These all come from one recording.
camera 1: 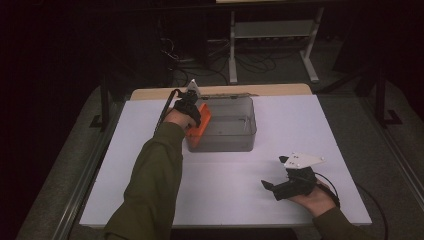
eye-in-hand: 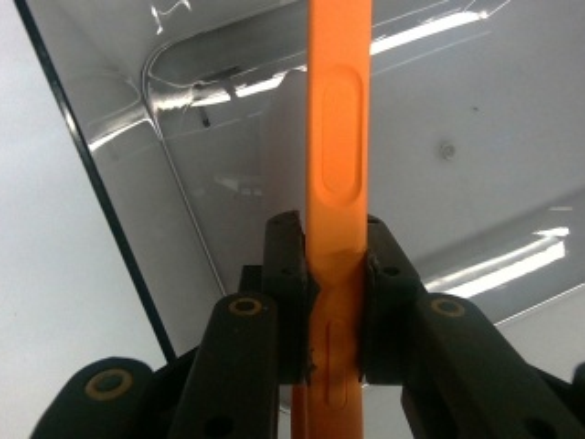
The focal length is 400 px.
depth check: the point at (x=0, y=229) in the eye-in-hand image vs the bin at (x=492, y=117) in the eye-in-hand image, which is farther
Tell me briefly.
The bin at (x=492, y=117) in the eye-in-hand image is deeper.
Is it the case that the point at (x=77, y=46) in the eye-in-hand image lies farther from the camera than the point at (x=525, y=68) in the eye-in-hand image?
No.
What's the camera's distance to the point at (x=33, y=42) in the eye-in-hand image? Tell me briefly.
The depth is 15.3 centimetres.
